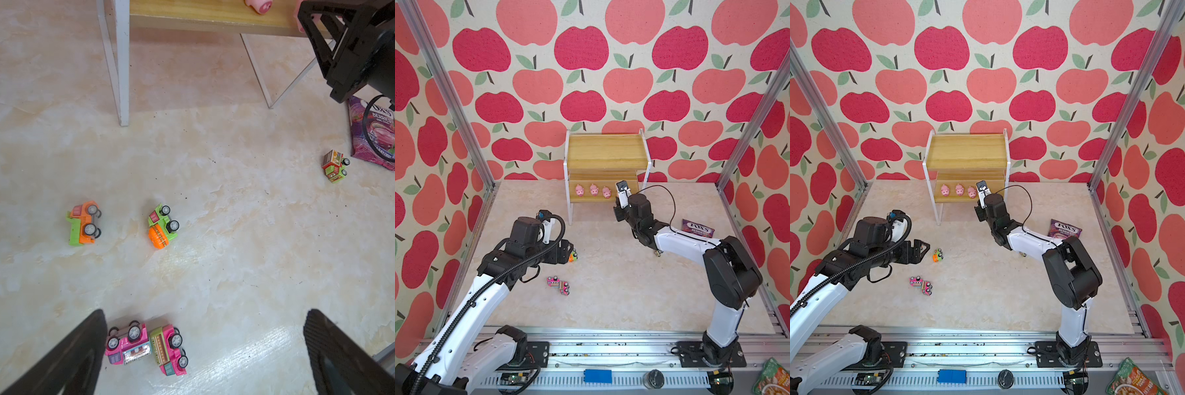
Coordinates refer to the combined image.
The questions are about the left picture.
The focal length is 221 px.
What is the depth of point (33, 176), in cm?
28.1
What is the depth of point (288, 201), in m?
0.392
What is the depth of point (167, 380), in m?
0.262
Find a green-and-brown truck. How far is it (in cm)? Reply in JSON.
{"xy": [334, 165], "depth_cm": 41.9}
